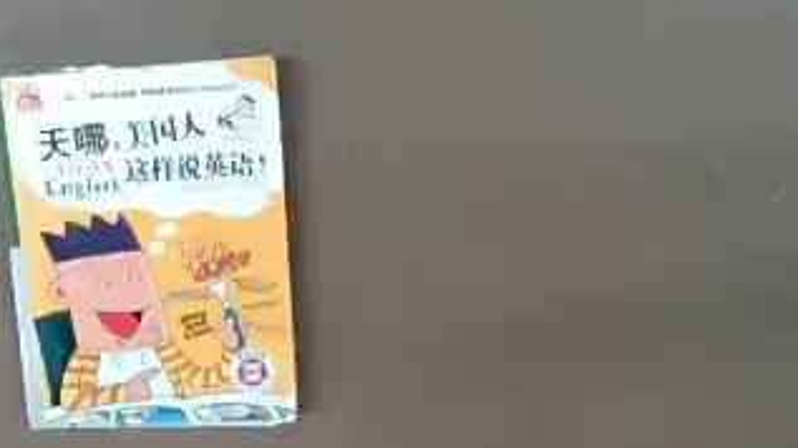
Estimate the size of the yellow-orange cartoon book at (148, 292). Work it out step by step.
Actual size: about 23.5 cm
Edges: (134, 68), (157, 427)
Size in the image = sqrt((157 - 134)^2 + (427 - 68)^2) = 360 px
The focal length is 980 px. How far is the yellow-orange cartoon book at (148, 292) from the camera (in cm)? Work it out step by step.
Distance from the camera = focal length * actual size / size in the image = 980 * 23.5 / 360 = 64.0 cm
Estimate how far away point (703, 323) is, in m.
0.639
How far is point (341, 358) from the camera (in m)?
0.665
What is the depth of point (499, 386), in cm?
66.1
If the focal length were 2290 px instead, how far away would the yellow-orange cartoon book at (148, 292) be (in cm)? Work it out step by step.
Distance from the camera = focal length * actual size / size in the image = 2290 * 23.5 / 360 = 149.5 cm
